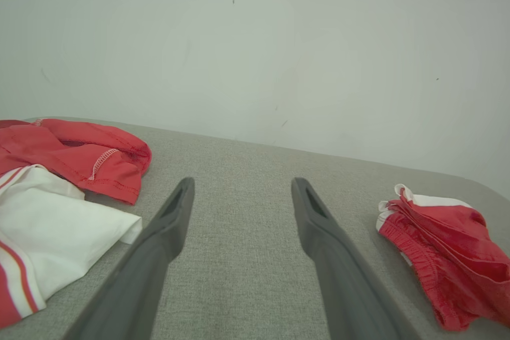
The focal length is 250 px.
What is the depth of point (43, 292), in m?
0.16
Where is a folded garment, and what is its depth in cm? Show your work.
Pixel: (451, 258)
Edge pixels: (431, 302), (498, 247)
Apparent size = sqrt((498 - 431)^2 + (302 - 247)^2) = 87 px
True size: about 7.5 cm
Distance from the camera = focal length * true size / apparent size = 250 * 7.5 / 87 = 21.6 cm
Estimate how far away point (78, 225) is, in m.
0.19
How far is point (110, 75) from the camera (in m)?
0.55
